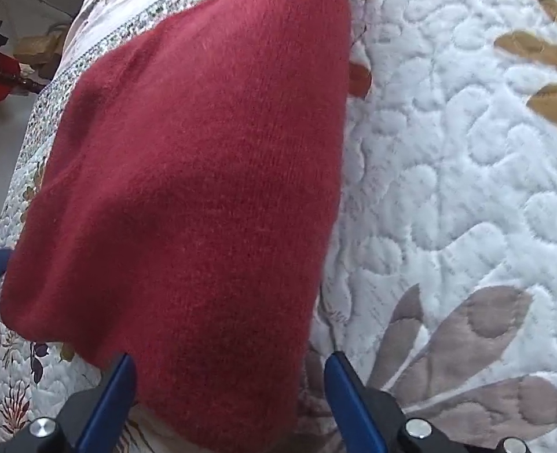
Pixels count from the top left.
Prompt: Range to the spot at pixel 297,342?
Response: around 116 millimeters

Prompt: What distance is the spot at pixel 352,347 from the camera at?
Response: around 138 millimeters

Prompt: Distance from the spot at pixel 93,405 to the spot at pixel 447,103?
Response: around 179 millimeters

Prompt: I need to know if the spot at pixel 93,405 is closer than 150 millimeters to the camera.
Response: yes

Prompt: Where along the depth axis is the spot at pixel 22,79, counting from the camera?
Response: around 1495 millimeters

Prompt: Which is at a greater distance from the camera, the spot at pixel 210,251 or the spot at pixel 447,103?
Response: the spot at pixel 447,103

